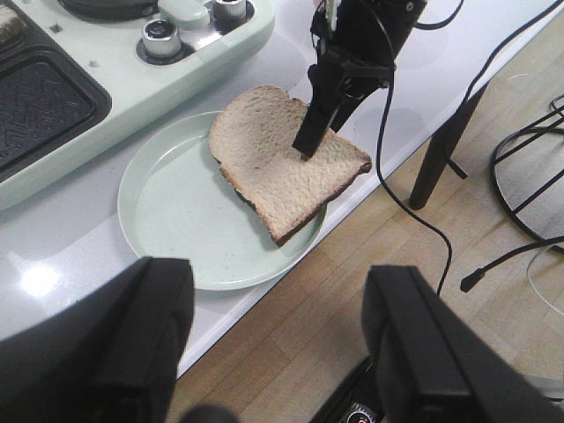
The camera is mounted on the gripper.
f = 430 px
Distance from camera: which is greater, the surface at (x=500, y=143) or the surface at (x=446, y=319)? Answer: surface at (x=500, y=143)
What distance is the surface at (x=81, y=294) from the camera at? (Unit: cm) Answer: 35
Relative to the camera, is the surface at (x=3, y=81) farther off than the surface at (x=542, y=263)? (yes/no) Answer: no
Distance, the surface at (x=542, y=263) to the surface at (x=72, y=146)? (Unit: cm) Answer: 125
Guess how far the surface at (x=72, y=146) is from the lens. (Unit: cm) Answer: 36
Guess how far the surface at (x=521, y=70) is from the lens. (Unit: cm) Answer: 160
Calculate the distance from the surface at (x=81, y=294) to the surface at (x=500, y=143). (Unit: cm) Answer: 137
